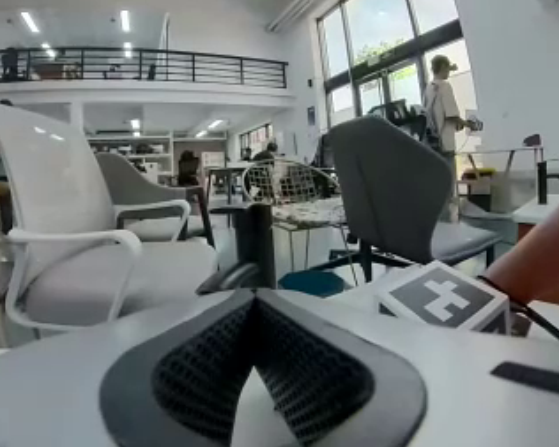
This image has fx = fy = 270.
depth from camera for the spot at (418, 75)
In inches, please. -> Roughly 137.5 inches.
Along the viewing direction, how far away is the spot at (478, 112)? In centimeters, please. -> Roughly 273.8 centimeters.
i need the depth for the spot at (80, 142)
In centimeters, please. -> Roughly 74.7 centimeters.
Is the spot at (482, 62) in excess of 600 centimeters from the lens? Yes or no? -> No.
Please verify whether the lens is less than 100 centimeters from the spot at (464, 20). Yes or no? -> No.
